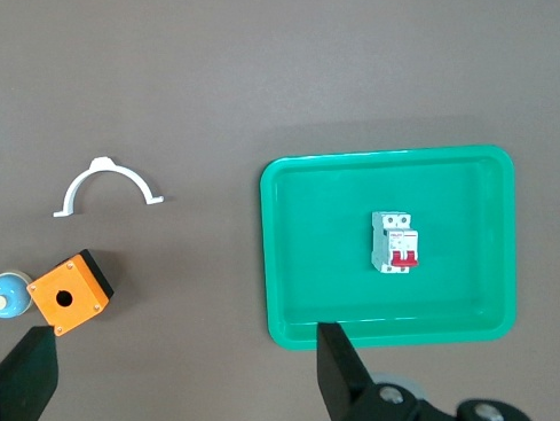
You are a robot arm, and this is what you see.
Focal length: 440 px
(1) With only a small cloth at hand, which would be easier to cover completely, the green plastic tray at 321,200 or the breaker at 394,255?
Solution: the breaker
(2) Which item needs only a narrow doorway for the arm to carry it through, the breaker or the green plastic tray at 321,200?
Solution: the breaker
